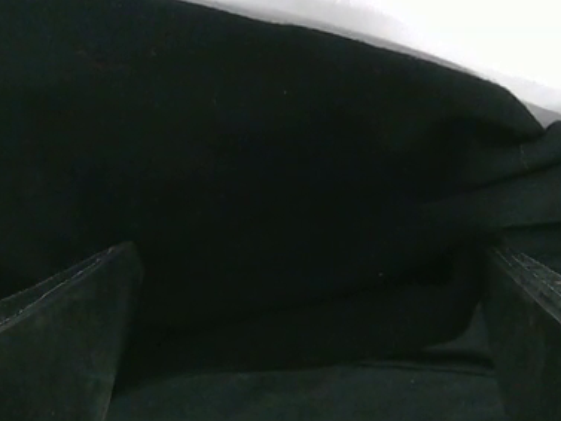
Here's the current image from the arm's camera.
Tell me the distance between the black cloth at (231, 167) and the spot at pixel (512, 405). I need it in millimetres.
around 85 millimetres
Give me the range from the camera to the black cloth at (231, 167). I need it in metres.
around 0.144 metres
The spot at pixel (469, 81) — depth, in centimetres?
around 13.2 centimetres
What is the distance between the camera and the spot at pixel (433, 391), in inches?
around 7.1 inches
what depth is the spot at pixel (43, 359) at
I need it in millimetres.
around 107 millimetres
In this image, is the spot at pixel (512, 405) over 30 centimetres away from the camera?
no
